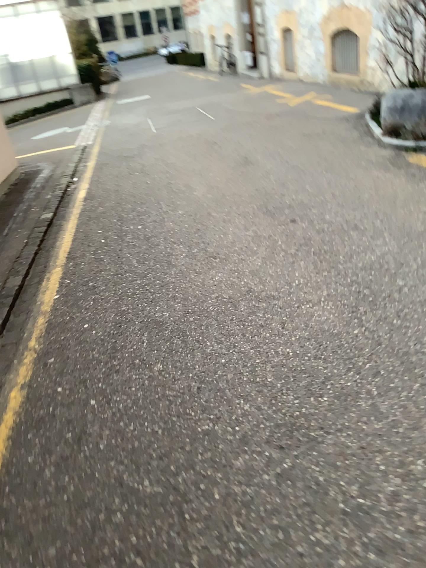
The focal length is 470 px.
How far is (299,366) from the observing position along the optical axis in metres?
2.06

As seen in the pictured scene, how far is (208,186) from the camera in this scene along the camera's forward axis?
188 inches

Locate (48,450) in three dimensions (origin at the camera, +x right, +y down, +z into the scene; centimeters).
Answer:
(-66, 69, 189)

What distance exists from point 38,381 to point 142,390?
0.59 m

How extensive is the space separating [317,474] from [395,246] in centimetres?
177

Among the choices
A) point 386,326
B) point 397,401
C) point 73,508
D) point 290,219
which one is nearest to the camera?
point 73,508

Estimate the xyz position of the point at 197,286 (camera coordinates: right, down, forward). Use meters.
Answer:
(-0.09, 0.05, 2.93)

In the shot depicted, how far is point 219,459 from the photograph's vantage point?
1686mm

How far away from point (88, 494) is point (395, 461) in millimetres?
1055

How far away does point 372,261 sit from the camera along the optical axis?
2777mm

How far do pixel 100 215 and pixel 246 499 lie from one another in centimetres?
362

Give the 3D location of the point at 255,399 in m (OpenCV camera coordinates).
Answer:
(0.18, 0.50, 1.93)

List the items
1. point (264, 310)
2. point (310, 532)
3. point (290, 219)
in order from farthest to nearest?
1. point (290, 219)
2. point (264, 310)
3. point (310, 532)

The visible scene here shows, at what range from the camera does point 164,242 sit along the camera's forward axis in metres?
3.71

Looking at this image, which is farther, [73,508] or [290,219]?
[290,219]

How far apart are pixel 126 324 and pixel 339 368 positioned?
1.23 meters

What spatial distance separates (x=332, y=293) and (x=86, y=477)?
5.06 feet

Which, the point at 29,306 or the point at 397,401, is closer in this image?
the point at 397,401

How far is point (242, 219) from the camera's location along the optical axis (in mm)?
3828

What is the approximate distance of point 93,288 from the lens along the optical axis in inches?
126

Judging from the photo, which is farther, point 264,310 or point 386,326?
point 264,310

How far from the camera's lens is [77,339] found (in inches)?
103

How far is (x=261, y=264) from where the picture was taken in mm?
3047
